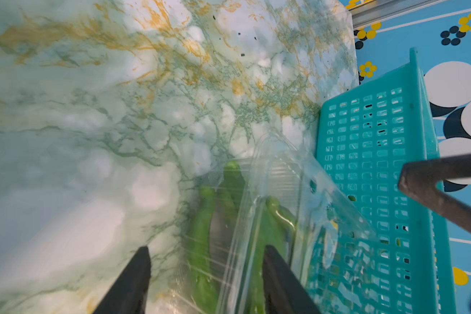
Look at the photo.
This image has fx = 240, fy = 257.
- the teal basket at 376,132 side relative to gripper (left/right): right
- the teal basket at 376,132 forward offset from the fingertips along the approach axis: 15 cm
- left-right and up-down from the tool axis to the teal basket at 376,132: 18 cm right / 3 cm down
